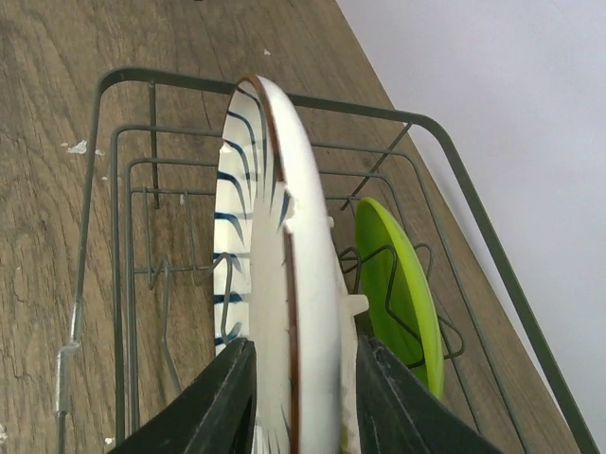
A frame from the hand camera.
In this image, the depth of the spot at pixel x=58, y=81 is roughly 12.1 inches.
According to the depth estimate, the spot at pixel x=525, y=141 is 13.9 inches from the camera.
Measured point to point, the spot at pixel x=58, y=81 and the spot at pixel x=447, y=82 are 15.4 inches apart.
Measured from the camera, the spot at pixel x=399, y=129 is 18.8 inches away.
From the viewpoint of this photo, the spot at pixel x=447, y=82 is 16.5 inches away.
